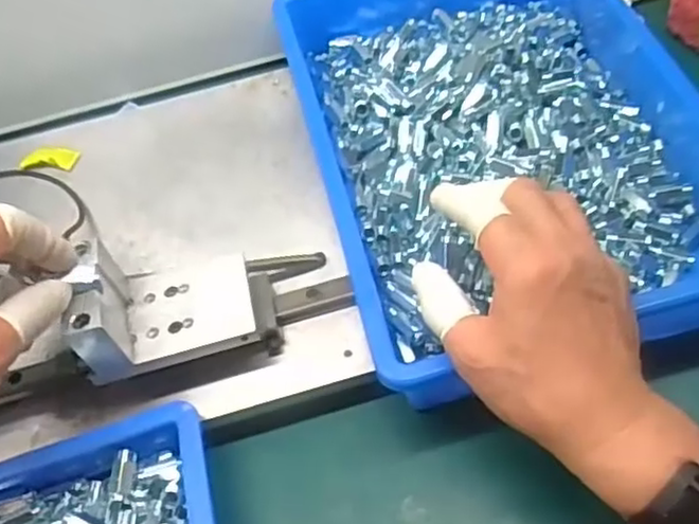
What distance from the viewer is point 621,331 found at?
12.83 inches

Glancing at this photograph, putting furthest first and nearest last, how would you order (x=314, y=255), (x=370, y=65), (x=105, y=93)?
(x=105, y=93), (x=370, y=65), (x=314, y=255)

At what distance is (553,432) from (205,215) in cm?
29.3

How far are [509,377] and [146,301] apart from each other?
0.219 meters

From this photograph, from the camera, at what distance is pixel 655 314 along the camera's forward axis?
1.385ft

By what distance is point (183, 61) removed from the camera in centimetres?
64.9

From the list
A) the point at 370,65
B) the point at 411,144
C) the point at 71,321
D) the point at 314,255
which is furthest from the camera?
the point at 370,65

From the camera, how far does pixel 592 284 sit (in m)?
0.325

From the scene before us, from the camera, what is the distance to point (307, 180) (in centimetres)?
51.1

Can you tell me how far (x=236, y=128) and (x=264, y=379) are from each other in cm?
21.4

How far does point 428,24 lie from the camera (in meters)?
0.597

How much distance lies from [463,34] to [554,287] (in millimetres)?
320

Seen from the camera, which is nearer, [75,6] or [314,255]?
[314,255]

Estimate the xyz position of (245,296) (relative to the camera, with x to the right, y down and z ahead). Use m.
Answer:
(-0.059, 0.021, 0.419)

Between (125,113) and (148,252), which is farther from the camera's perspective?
(125,113)

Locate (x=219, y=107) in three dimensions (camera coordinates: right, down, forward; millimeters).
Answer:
(-98, -117, 576)

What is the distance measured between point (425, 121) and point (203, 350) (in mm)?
228

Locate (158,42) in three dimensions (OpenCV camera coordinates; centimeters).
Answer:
(-15.8, -18.1, 63.5)

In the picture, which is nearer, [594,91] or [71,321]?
[71,321]

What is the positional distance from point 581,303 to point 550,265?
2.3 centimetres

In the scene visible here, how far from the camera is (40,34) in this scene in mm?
594

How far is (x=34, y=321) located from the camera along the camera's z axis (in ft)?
1.148

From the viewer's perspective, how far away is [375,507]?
0.389 meters
